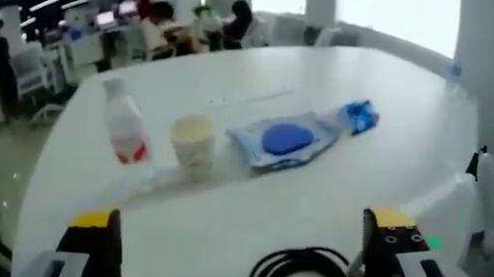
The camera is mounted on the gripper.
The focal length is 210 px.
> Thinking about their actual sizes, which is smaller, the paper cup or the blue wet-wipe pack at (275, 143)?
paper cup
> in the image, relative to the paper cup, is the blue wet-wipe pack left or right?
right
